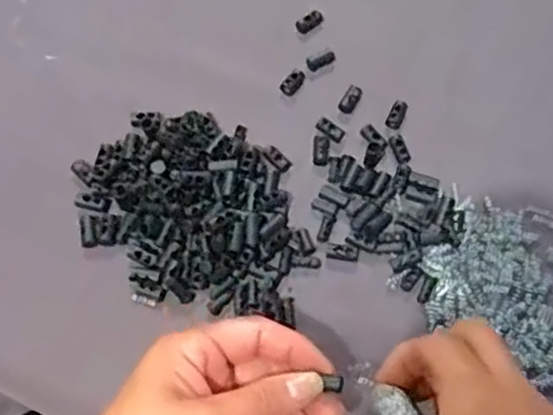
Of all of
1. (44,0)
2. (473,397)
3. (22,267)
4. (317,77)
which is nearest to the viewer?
(473,397)

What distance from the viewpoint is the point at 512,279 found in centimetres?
37.2

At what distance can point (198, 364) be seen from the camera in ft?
0.97

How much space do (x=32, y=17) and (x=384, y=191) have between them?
412 mm

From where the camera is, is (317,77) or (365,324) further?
(317,77)

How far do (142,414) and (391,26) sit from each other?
0.33 m

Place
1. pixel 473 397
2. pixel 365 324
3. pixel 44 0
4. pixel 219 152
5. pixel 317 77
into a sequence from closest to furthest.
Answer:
1. pixel 473 397
2. pixel 365 324
3. pixel 219 152
4. pixel 317 77
5. pixel 44 0

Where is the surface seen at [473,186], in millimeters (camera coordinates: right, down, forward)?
(125, -13, 410)

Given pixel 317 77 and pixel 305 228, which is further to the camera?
pixel 317 77

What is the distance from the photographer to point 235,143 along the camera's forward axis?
0.41 metres

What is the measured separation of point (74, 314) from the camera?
2.358ft

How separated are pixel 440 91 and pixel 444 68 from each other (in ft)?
0.07

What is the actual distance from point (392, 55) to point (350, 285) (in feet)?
0.58

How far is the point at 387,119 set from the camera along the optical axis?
431 mm

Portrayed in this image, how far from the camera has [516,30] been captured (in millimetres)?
488

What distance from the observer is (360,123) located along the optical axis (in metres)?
0.43

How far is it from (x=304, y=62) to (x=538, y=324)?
0.23 m

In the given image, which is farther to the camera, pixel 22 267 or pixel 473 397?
pixel 22 267

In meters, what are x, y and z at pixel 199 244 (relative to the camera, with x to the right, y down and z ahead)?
(-0.045, 0.022, 0.383)

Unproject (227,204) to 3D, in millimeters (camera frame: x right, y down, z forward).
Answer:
(-29, -1, 394)

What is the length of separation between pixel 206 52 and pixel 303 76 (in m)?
0.07

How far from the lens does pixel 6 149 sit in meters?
0.66

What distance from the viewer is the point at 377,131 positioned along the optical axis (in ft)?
1.40
